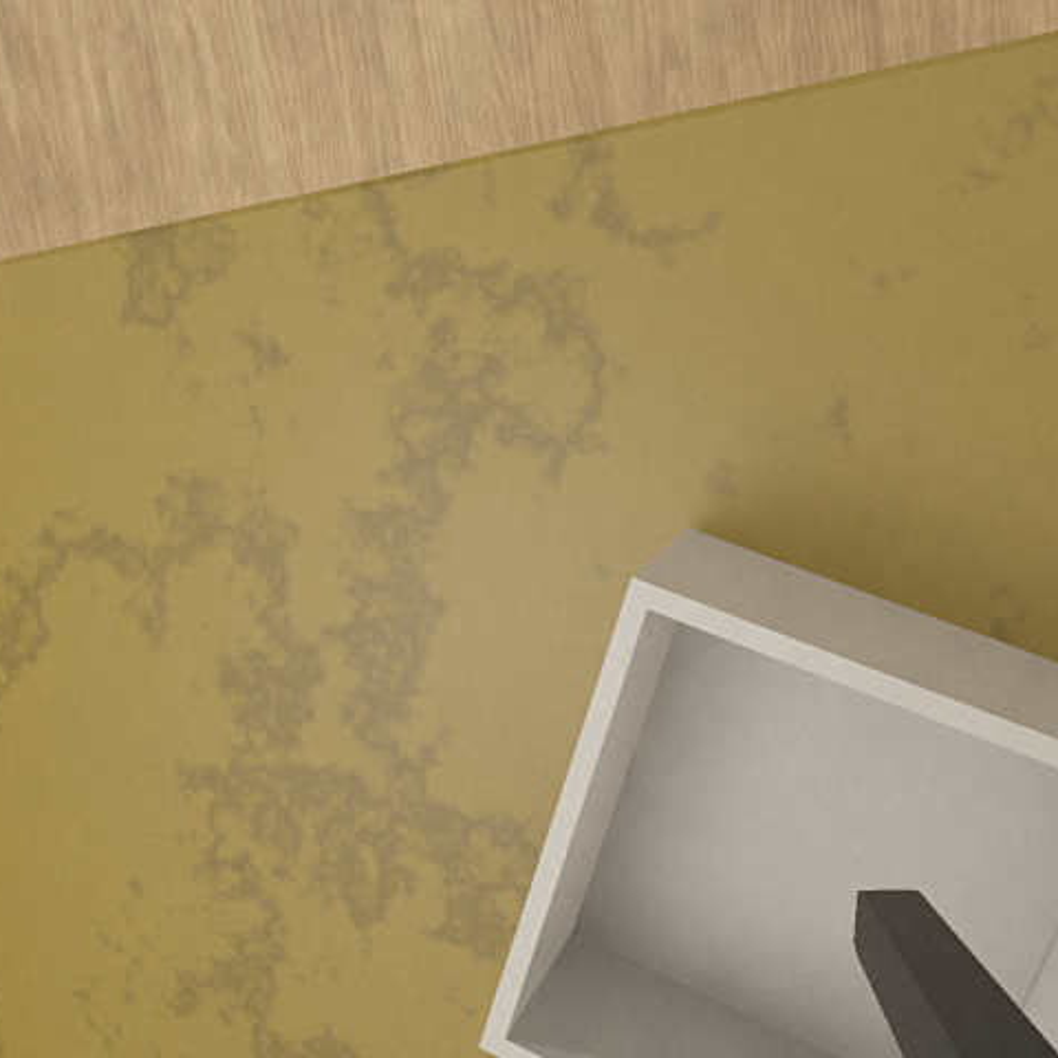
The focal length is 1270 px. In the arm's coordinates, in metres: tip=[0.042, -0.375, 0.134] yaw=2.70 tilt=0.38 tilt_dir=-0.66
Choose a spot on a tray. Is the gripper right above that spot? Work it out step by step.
Tray: at (829, 801)
Where the gripper would land: (613, 684)
Error right in the image ≈ 0.036 m
Error up in the image ≈ -0.036 m
Image right, in the arm's axes = (cos(yaw), sin(yaw)) = (cos(2.70), sin(2.70)) = (-0.904, 0.427)
Image up, in the arm's axes = (-sin(yaw), cos(yaw)) = (-0.427, -0.904)
Move = error right * image right + error up * image up = 0.036 * (-0.904, 0.427) + (-0.036) * (-0.427, -0.904) = (-0.017, 0.048) m
New position = tip + move = (0.042, -0.375) + (-0.017, 0.048) = (0.025, -0.327) m
Length of the move = sqrt((-0.017)^2 + 0.048^2) = 0.051 m
Lined up (within 0.02 m)? 0.051 >= 0.02, so no
